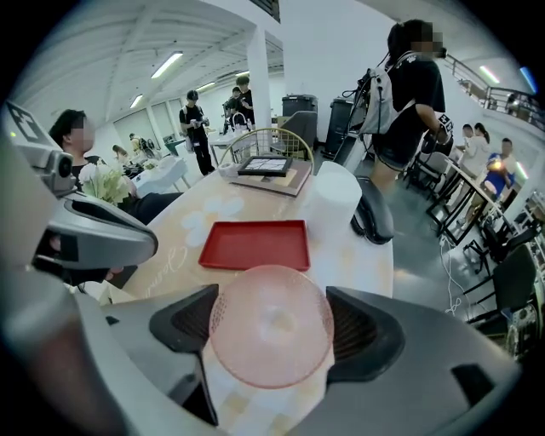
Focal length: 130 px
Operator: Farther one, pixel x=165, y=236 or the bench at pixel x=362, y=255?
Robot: Pixel x=165, y=236
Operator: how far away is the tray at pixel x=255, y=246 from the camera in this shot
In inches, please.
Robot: 9.4 in
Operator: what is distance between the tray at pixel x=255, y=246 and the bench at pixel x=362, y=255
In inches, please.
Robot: 8.0 in
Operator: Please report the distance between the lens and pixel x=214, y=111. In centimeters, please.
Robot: 327.6 cm
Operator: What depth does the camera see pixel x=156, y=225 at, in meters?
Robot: 0.312 m
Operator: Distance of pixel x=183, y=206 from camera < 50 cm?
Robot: Yes
